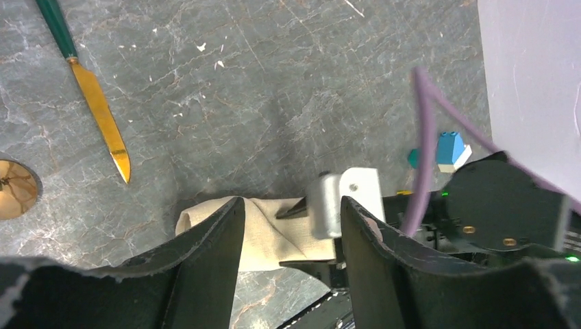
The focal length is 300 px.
What forward advance puts the fingertips level with the gold knife at [71, 57]? -> For the fingertips to be even with the gold knife at [71, 57], the arm must advance 0.150 meters.
How far forward until the jaws are level with the gold blade at [88, 81]? -> Projected onto the approach axis, the distance from the fingertips to the gold blade at [88, 81] comes to 0.143 meters.
Align with the gold knife at [71, 57]: left or right? -> In this image, the gold knife at [71, 57] sits on the gripper's left.
Measure the sideways offset of the gold blade at [88, 81] from the jaws. -> Centering the tool tip on the gold blade at [88, 81] calls for a sideways translation of 0.181 meters left.
